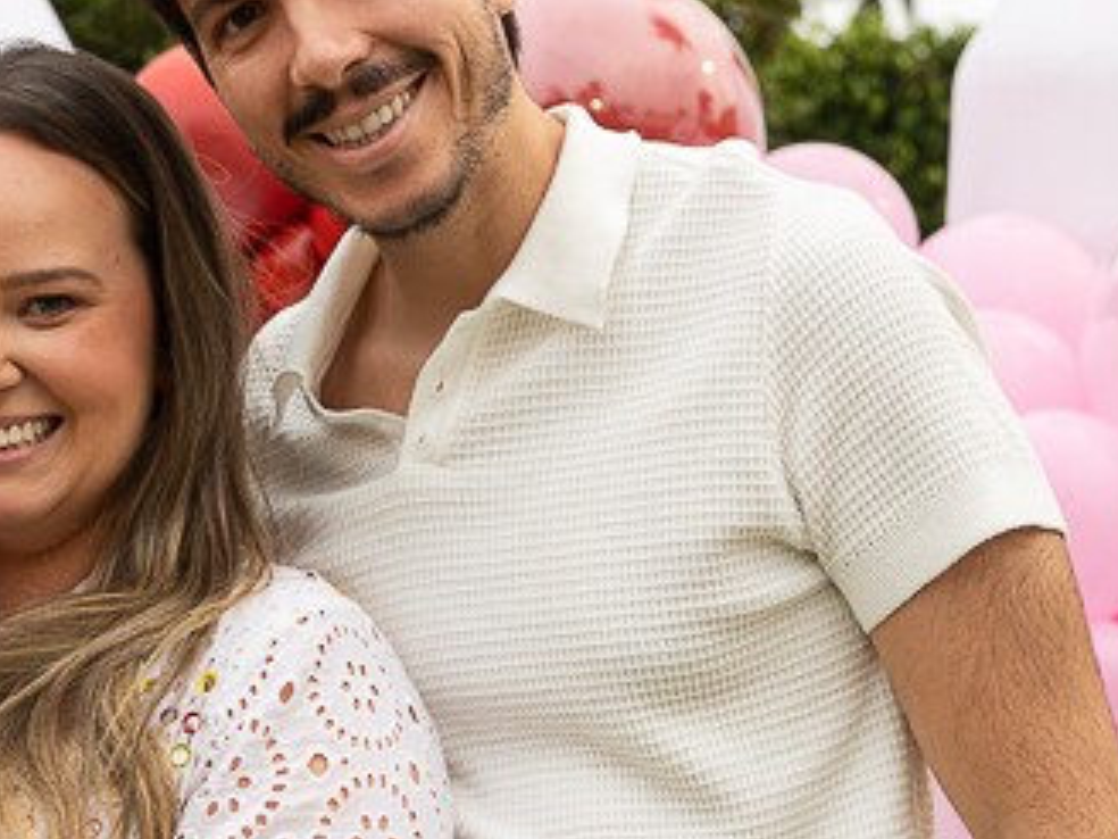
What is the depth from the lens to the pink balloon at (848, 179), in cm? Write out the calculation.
Edges: (768, 151), (920, 241)
Real span parallel to the image plane: about 21.5 cm
Span in pixels = sqrt((920 - 768)^2 + (241 - 151)^2) = 177 px
Focal length: about 3100 px
Depth = focal length * real span / span in pixels = 3100 * 21.5 / 177 = 376.6 cm
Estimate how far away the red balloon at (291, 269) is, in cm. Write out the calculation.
Edges: (332, 215), (262, 318)
Real span parallel to the image plane: about 12.6 cm
Span in pixels = sqrt((332 - 262)^2 + (318 - 215)^2) = 125 px
Depth = focal length * real span / span in pixels = 3100 * 12.6 / 125 = 312.5 cm
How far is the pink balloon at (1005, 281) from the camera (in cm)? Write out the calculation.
Edges: (929, 238), (1098, 301)
Real span parallel to the image plane: about 20.8 cm
Span in pixels = sqrt((1098 - 929)^2 + (301 - 238)^2) = 180 px
Depth = focal length * real span / span in pixels = 3100 * 20.8 / 180 = 358.2 cm
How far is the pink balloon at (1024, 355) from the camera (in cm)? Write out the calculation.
Edges: (978, 315), (1081, 402)
Real span parallel to the image plane: about 15.0 cm
Span in pixels = sqrt((1081 - 978)^2 + (402 - 315)^2) = 135 px
Depth = focal length * real span / span in pixels = 3100 * 15.0 / 135 = 344.4 cm
